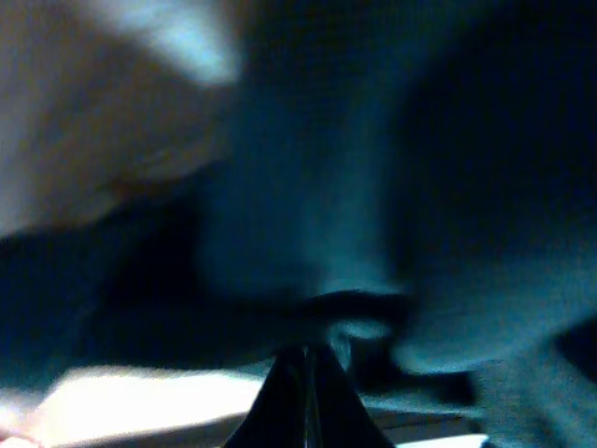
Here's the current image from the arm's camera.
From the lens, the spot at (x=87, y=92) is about 6.4 cm away.
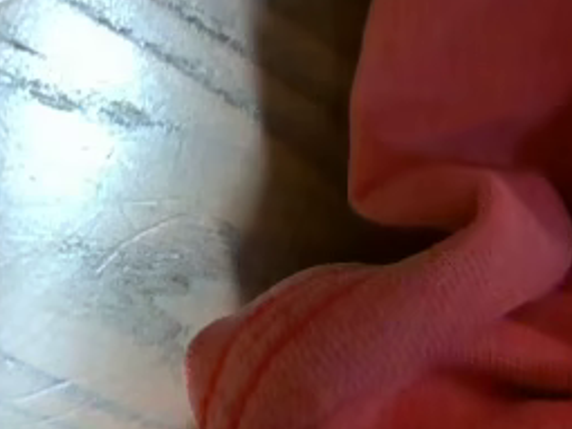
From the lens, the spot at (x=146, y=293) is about 13.1 cm away.
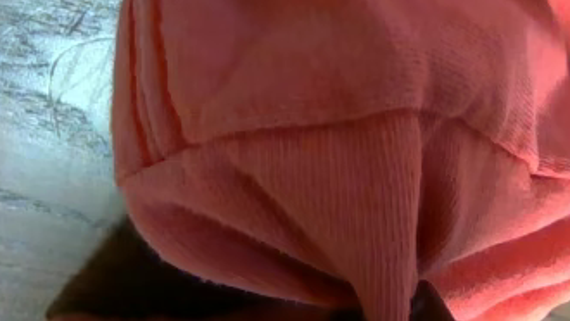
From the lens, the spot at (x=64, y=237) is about 18.0 cm away.
